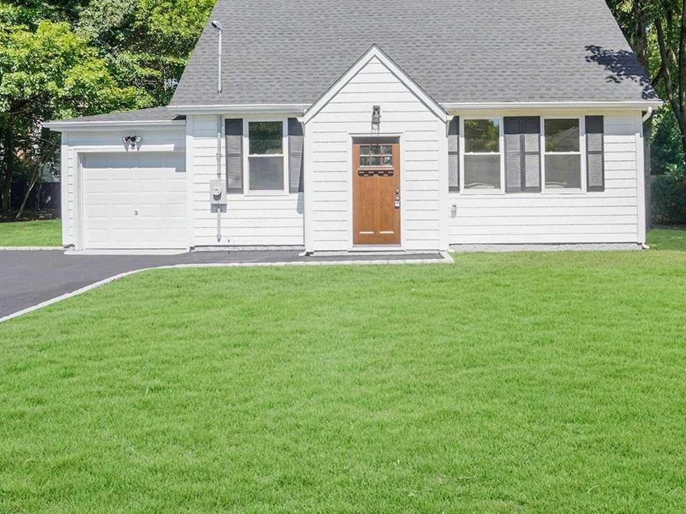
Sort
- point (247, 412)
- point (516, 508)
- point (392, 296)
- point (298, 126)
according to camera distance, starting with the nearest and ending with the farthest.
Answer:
point (516, 508)
point (247, 412)
point (392, 296)
point (298, 126)

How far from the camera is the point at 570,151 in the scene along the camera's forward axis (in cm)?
1353

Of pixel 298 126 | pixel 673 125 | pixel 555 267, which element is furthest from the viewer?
pixel 673 125

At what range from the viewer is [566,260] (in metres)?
11.6

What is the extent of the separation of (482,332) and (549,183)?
8091mm

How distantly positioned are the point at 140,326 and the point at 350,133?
22.2 feet

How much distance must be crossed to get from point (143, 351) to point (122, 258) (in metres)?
7.60

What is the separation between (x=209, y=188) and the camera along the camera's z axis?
13997 mm

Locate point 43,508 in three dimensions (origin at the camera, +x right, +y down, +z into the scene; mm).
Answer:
(-1552, 1289, 3507)

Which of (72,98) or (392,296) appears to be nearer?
(392,296)

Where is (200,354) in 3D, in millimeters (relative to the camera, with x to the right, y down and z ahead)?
(-1341, 896, 6127)

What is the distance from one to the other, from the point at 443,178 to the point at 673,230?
10057 millimetres

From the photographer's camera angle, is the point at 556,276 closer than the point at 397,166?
Yes

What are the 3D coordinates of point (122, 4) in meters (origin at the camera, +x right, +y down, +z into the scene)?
(-9.53, -11.02, 26.25)

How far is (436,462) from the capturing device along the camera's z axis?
3834mm

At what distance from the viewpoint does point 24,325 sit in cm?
740

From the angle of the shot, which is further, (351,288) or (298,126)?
(298,126)

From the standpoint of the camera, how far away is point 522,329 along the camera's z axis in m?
6.72

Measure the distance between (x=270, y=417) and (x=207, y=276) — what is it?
20.3 ft

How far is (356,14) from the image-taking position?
16.9 m

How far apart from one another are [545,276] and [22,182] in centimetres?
2851

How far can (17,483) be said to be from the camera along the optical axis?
3.77m

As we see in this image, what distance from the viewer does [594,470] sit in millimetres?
3640
